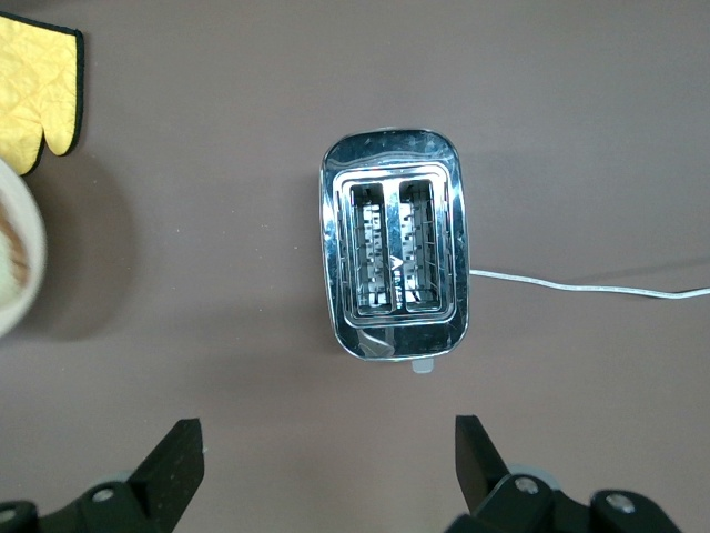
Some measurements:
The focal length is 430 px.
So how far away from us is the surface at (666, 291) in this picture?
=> 62.1 centimeters
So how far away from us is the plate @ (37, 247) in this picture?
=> 60.8 centimeters
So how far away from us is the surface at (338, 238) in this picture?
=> 46.4 centimeters
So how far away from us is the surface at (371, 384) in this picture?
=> 65.6 centimeters
